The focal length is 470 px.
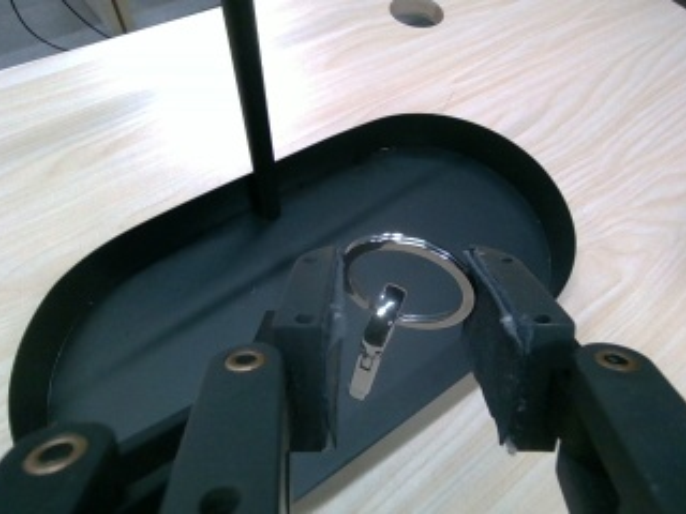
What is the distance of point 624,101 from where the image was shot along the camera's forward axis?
0.362 m

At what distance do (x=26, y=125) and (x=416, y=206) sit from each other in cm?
26.3

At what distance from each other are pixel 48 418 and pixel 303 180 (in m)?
0.181

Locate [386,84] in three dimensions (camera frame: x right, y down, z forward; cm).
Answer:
(3.4, -13.3, 35.6)

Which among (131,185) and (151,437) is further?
(131,185)

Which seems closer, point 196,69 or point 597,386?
point 597,386

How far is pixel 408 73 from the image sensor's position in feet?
1.192

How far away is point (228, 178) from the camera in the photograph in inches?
11.83

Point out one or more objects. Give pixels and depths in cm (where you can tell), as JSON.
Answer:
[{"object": "thin black post", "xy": [251, 106], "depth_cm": 20.8}, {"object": "silver key ring", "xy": [410, 277]}, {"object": "small metal clasp", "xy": [374, 341], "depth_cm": 11.7}]

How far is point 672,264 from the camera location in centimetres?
28.5

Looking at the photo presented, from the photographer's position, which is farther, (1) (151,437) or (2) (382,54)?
(2) (382,54)

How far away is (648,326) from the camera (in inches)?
10.32

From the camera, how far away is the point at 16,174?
0.294m

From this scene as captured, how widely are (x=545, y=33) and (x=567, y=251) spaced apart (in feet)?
0.806

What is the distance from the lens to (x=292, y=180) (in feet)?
0.941

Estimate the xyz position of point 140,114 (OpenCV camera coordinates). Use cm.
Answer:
(-13.9, -9.8, 32.5)

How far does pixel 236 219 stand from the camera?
28.0 centimetres

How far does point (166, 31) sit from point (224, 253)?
21.7 centimetres
